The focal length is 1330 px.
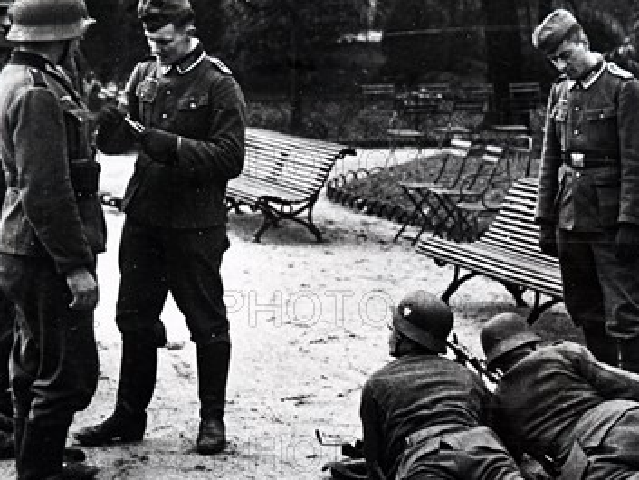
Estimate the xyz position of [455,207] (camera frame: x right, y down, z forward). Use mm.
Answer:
(671, -161, 6542)

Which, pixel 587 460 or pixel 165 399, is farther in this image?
pixel 165 399

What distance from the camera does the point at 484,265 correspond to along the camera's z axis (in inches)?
243

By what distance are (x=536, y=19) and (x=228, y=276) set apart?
6.26ft

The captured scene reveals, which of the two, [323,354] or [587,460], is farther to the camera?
[323,354]

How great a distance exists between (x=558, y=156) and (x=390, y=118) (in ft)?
2.54

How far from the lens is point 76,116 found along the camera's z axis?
460 centimetres

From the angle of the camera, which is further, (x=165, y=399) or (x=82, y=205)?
(x=165, y=399)

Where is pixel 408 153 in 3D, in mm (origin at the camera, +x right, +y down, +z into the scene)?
(412, -404, 6154)

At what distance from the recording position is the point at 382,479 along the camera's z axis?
4.70 meters

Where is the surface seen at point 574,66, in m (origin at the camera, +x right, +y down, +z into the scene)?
(1.07, -0.73, 5.52)

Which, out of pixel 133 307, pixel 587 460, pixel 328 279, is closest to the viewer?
pixel 587 460

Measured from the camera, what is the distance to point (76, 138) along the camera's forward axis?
4.65 metres

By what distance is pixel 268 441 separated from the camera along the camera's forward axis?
5470 millimetres

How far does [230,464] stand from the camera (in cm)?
519

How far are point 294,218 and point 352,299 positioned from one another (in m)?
0.64

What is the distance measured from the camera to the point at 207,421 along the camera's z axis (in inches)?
211

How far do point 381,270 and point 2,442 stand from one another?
1.89 metres

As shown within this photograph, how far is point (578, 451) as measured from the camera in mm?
4447

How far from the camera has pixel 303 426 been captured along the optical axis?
5.60m

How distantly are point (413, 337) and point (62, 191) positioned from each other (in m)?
1.32

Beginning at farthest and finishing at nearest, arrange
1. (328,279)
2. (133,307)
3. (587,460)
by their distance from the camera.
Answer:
(328,279) > (133,307) > (587,460)

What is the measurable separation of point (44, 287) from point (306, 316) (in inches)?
80.5
